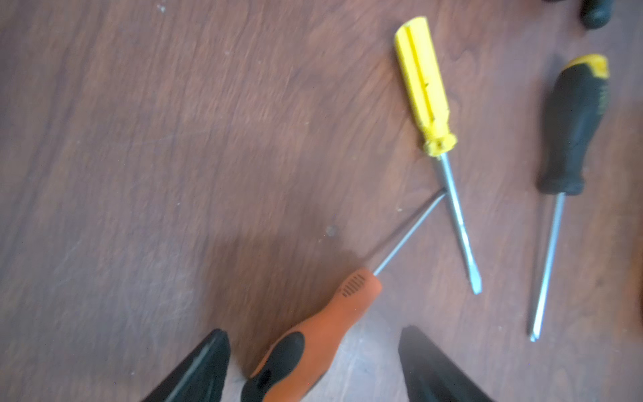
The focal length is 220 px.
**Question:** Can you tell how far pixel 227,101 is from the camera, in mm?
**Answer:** 112 mm

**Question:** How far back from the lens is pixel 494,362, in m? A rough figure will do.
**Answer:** 0.16 m

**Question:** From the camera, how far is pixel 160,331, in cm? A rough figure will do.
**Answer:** 11 cm

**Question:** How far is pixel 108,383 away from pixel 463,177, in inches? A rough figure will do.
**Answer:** 9 in

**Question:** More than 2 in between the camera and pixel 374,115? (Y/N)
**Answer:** Y

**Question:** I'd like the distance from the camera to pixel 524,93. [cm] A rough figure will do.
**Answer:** 16 cm

